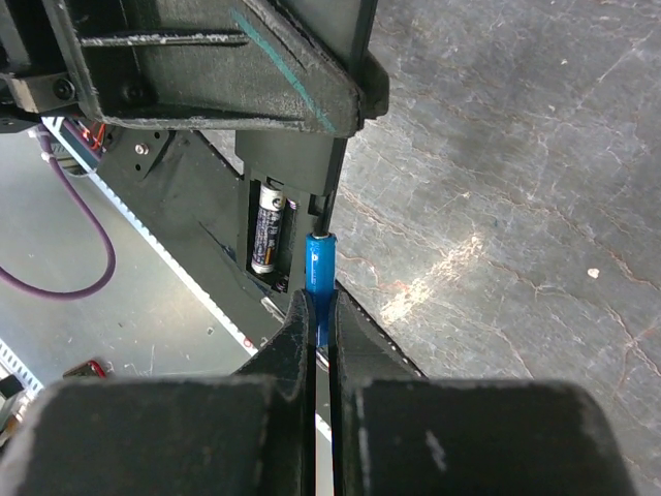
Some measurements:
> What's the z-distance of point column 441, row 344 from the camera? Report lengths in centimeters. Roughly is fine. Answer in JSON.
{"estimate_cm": 32}
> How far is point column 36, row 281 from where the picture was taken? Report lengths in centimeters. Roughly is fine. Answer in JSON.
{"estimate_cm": 50}
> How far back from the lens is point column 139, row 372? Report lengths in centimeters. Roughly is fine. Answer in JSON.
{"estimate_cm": 47}
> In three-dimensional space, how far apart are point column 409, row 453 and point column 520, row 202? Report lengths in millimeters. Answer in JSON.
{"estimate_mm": 269}
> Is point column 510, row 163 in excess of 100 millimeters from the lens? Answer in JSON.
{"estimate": true}
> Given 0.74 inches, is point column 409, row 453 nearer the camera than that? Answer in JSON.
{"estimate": false}
